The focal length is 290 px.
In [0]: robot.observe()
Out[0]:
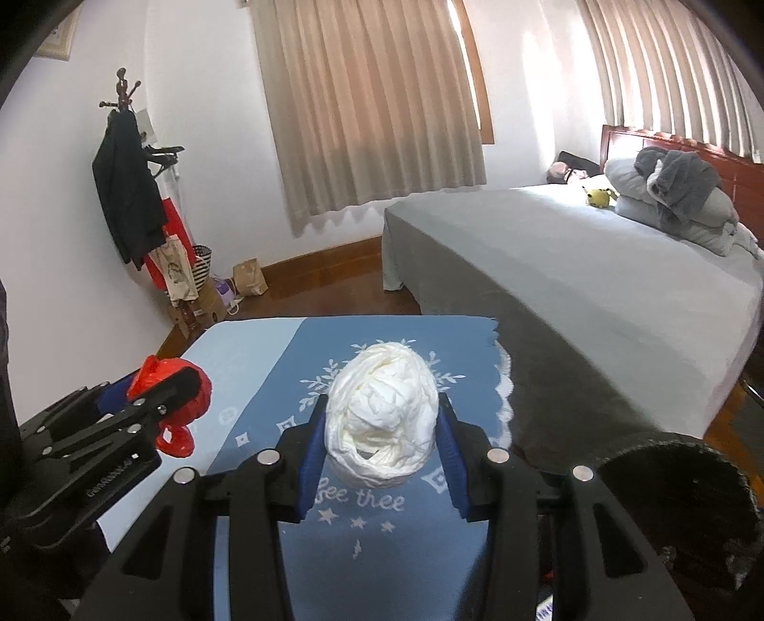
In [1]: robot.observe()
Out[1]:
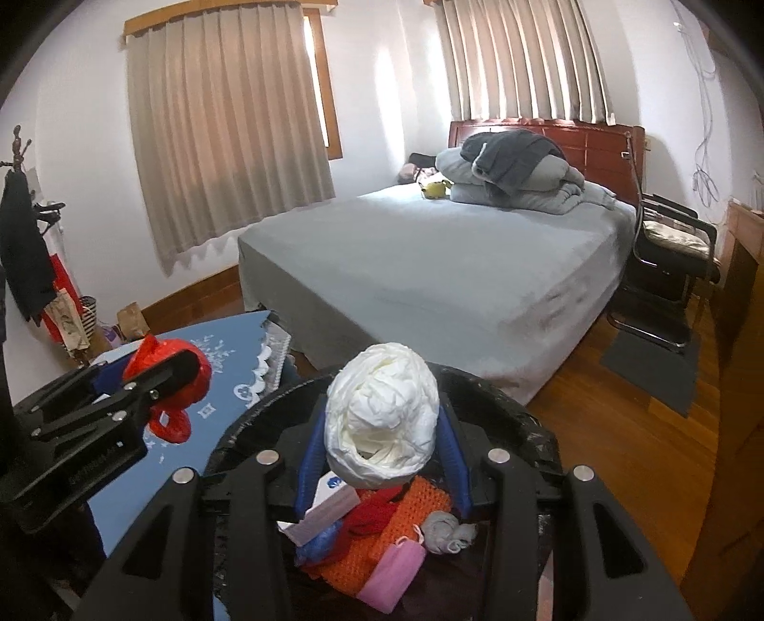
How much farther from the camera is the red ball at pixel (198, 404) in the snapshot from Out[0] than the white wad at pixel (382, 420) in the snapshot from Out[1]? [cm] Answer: 5.3 cm
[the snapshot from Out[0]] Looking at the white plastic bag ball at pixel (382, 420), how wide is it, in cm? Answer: 4.1 cm
